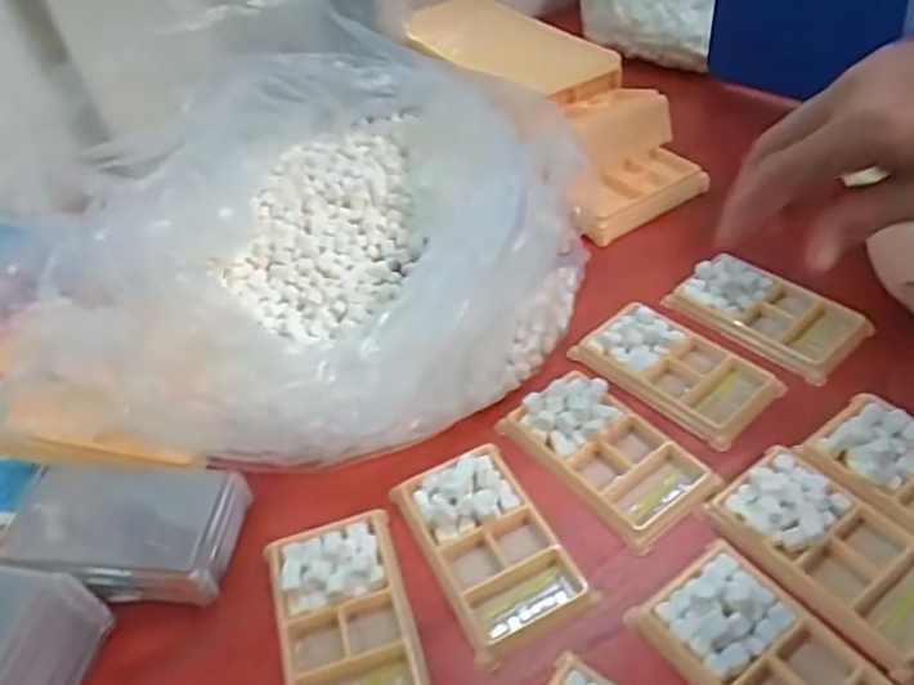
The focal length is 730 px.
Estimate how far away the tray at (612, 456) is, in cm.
50.0
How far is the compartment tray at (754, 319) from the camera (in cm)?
56.8
